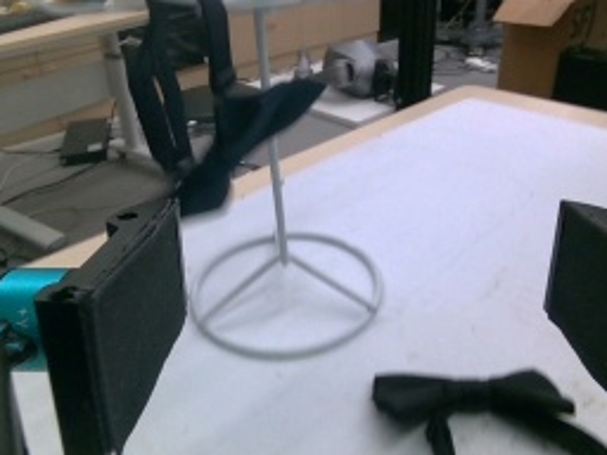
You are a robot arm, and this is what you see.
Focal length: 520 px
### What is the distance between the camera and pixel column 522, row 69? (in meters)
2.224 meters

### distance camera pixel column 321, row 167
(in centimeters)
54.1 centimeters

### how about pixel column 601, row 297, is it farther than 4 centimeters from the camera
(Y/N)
Y

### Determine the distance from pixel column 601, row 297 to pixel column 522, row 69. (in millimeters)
2435 millimeters

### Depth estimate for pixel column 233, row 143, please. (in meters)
0.233 meters

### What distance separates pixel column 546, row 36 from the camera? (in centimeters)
206.7 centimeters

